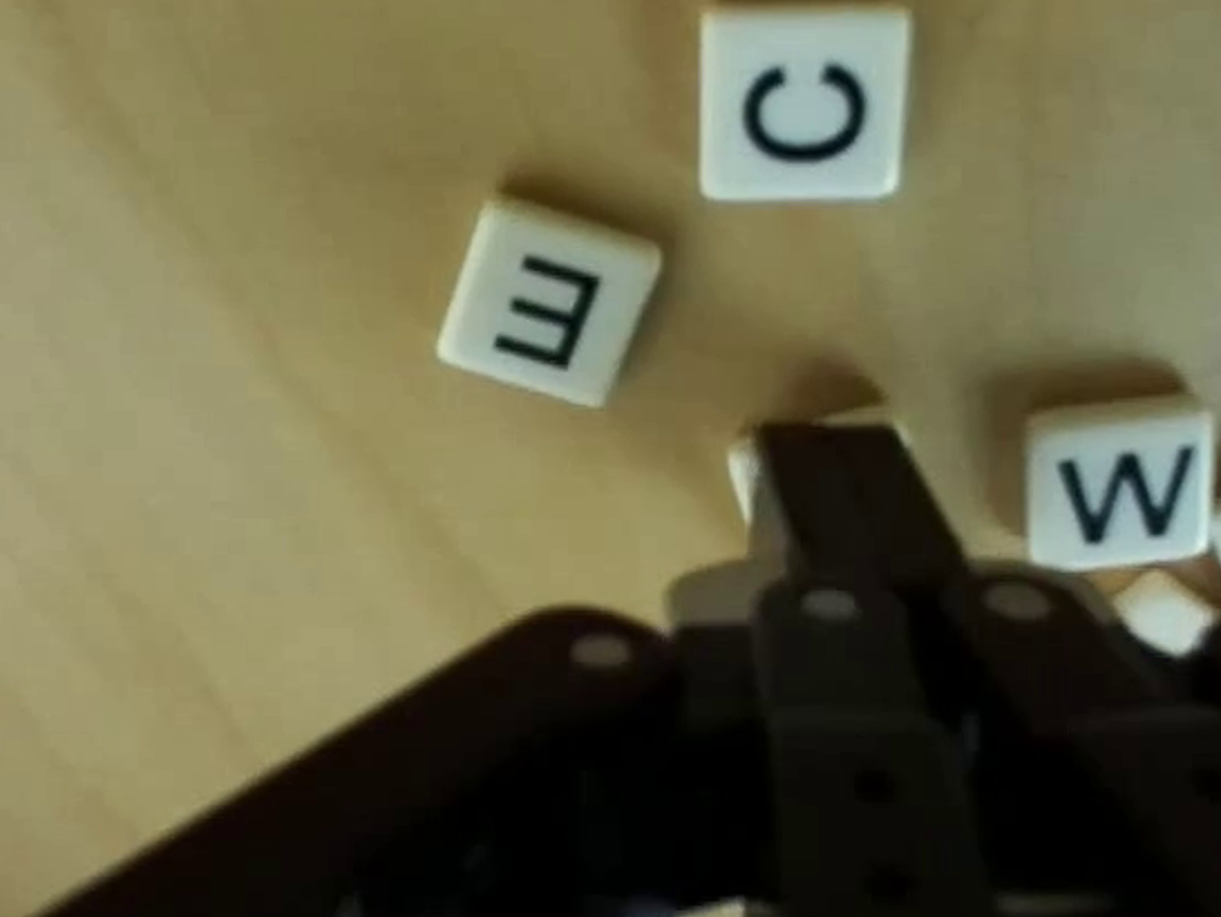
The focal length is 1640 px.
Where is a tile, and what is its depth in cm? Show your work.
Position in the image: (557, 273)
Edges: (461, 273), (633, 330)
Size in pixels = √((633 - 461)² + (330 - 273)²) = 181 px
Physical size ≈ 1.8 cm
Distance = focal length · physical size / size in pixels = 1640 · 1.8 / 181 = 16.3 cm
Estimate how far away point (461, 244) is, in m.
0.165
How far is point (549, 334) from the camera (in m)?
0.165
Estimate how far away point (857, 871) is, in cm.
9.0
